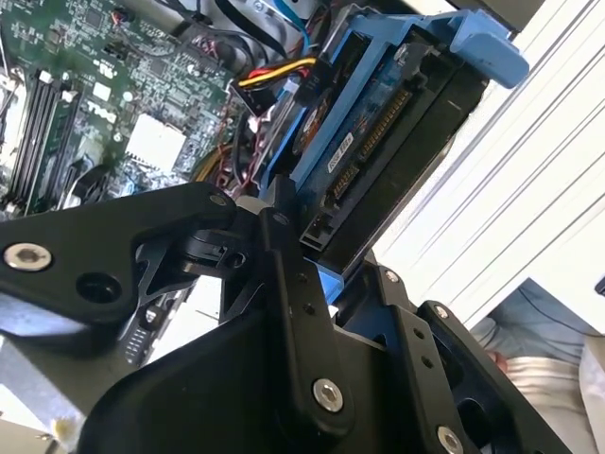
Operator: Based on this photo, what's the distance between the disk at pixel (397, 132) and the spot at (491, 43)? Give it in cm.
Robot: roughly 3.1 cm
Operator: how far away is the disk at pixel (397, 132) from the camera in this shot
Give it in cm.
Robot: roughly 10.6 cm
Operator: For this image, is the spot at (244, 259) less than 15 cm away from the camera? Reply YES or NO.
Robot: YES
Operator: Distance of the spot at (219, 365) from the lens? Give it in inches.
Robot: roughly 2.7 in
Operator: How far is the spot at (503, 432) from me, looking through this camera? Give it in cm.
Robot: roughly 8.5 cm
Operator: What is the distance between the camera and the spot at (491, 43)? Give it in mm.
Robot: roughly 92 mm
